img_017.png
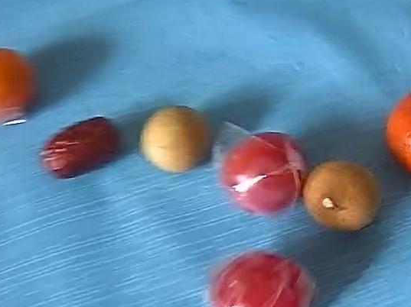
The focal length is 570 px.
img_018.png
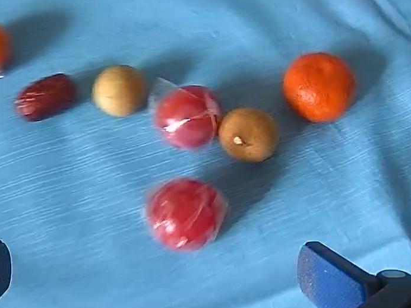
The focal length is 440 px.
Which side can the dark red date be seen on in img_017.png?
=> left
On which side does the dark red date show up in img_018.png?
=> left
